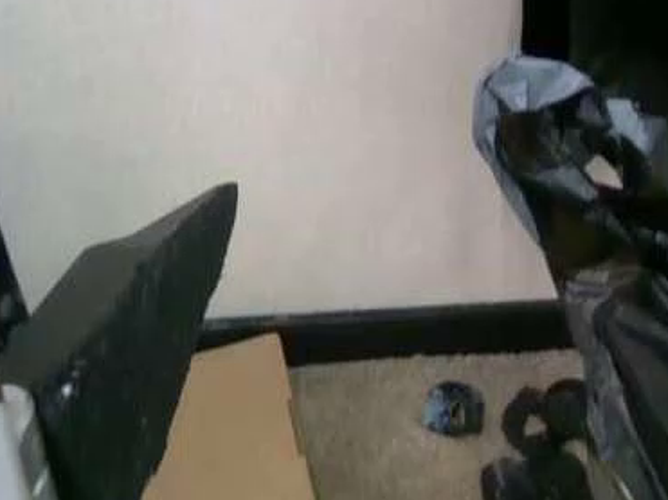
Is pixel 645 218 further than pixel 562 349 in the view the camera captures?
No

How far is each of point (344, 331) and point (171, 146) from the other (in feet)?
0.719

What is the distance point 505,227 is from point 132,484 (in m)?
0.513

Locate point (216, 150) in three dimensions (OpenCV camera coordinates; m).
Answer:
(-0.100, -0.067, 0.535)

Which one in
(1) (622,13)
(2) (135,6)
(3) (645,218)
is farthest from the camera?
(2) (135,6)

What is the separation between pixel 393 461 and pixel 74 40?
1.273 feet

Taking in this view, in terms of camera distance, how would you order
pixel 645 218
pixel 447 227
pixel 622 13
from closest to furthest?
pixel 645 218 < pixel 622 13 < pixel 447 227

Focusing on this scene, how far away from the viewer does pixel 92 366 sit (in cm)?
8.2

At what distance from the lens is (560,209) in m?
0.294

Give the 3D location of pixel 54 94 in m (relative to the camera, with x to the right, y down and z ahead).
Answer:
(-0.228, -0.098, 0.517)

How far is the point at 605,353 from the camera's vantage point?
0.267 m

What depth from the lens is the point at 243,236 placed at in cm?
57.5

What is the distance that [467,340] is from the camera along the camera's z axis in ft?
2.034

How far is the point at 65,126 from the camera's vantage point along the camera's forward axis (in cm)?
53.0

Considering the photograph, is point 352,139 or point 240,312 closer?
point 352,139

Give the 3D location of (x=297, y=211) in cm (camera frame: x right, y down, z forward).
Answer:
(-3.1, -2.8, 56.0)

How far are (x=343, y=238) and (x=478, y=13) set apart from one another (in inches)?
8.07

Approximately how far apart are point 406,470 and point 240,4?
34.4 cm

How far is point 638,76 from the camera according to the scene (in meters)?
0.443

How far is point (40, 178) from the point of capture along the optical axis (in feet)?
1.817

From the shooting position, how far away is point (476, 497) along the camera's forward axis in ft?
1.734

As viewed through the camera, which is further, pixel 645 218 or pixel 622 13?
pixel 622 13

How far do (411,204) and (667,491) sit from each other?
0.348 m
